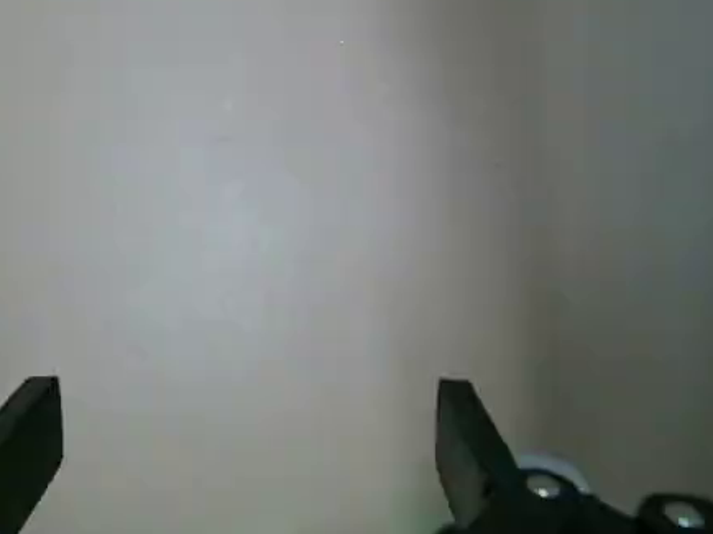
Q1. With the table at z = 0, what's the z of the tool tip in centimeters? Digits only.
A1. 41.7

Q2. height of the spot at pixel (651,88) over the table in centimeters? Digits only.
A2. 0.0

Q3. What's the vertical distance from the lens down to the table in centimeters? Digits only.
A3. 55.6

